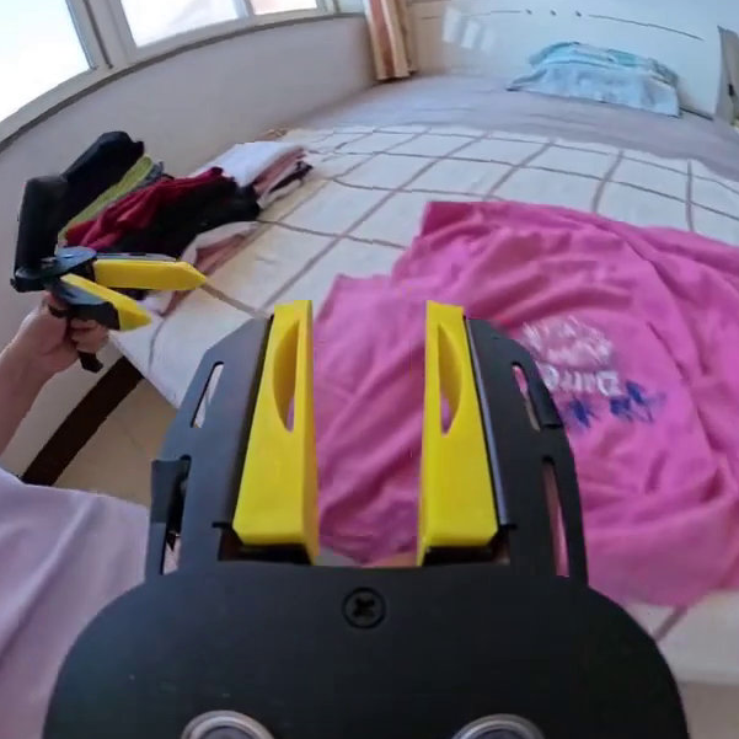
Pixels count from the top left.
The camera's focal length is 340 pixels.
- the depth at point (x=593, y=140)? Reply in plain English.
- Point (x=593, y=140) has a depth from the camera of 25.4 inches.
- what depth is point (x=235, y=306) at
Reply in plain English.
- Point (x=235, y=306) sits 17.8 inches from the camera.
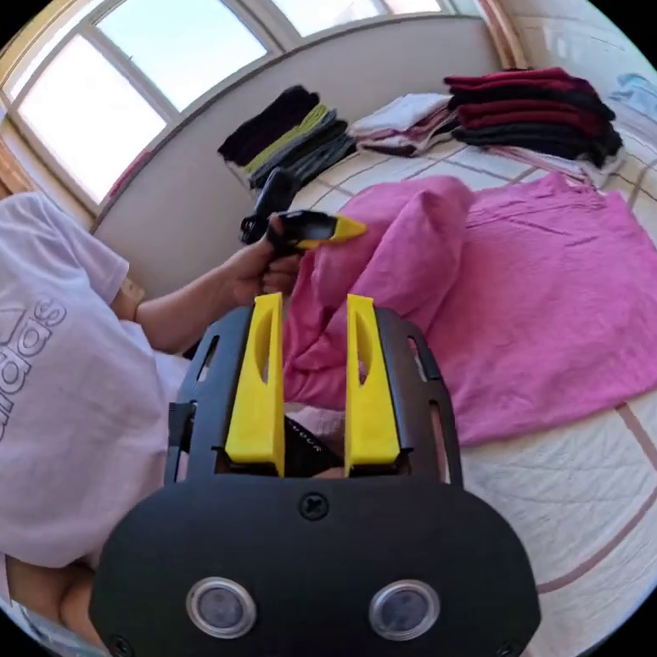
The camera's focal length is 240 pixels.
- the depth at point (x=457, y=322)? Reply in plain English.
- Point (x=457, y=322) has a depth from the camera of 8.1 inches.
- what depth is point (x=406, y=137) at
Reply in plain English.
- Point (x=406, y=137) sits 16.7 inches from the camera.
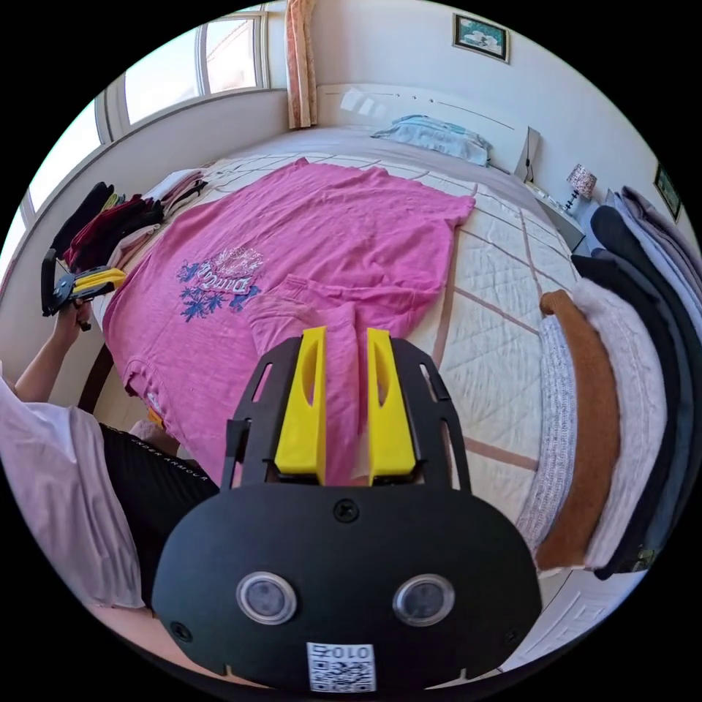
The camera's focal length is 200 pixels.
- the depth at point (x=457, y=380)? Reply in plain English.
- Point (x=457, y=380) has a depth from the camera of 7.4 inches.
- what depth is point (x=240, y=295) at
Reply in plain English.
- Point (x=240, y=295) sits 9.0 inches from the camera.
